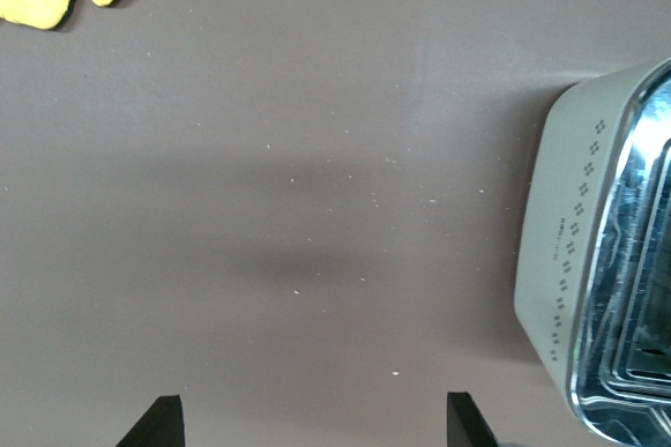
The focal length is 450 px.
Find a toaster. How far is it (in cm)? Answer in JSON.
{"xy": [619, 272], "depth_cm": 26.1}
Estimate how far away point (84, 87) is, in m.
0.468
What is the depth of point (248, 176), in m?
0.465
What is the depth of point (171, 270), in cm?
50.4
